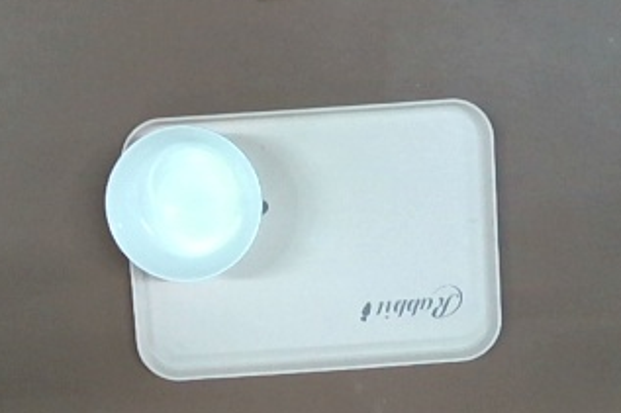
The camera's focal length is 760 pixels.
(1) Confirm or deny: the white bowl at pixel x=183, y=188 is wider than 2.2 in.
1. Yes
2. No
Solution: 1. Yes
